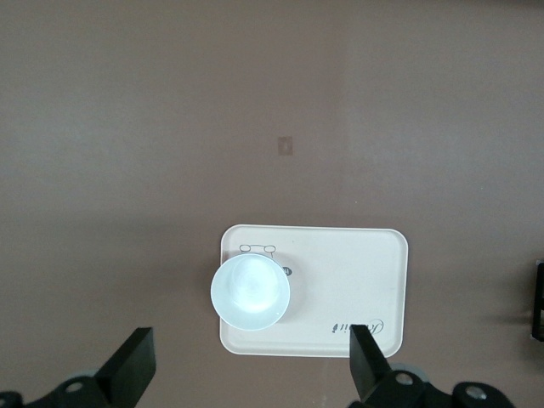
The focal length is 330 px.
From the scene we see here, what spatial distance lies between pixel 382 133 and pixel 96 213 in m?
0.49

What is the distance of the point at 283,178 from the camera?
0.54 meters

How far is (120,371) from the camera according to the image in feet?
0.38

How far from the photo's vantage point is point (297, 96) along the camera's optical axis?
0.53m

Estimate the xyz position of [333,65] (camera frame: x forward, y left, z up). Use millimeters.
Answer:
(524, -94, 227)

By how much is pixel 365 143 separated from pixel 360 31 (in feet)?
0.58

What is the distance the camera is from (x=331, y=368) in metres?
0.56

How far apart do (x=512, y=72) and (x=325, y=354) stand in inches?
21.77

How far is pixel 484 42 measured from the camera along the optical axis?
520 millimetres

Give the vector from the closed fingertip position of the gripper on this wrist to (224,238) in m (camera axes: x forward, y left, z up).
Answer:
(0.380, 0.072, 0.012)

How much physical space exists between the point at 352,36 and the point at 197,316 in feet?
1.72

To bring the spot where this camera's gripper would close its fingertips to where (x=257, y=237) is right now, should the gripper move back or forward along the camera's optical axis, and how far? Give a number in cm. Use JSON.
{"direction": "forward", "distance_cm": 38.0}

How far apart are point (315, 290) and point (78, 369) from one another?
0.43m

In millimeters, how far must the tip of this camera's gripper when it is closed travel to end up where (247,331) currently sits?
420

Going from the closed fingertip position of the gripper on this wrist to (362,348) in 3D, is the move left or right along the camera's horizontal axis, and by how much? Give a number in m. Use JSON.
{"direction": "right", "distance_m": 0.044}

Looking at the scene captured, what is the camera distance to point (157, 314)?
21.90 inches

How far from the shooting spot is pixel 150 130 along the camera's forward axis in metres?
0.53

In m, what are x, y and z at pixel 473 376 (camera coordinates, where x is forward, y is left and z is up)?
(0.561, -0.341, -0.291)

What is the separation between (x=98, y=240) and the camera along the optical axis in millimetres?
548

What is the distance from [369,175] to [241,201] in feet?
0.70

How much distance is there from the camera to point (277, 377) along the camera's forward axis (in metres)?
0.56

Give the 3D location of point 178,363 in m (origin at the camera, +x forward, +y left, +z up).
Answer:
(0.562, 0.166, -0.267)
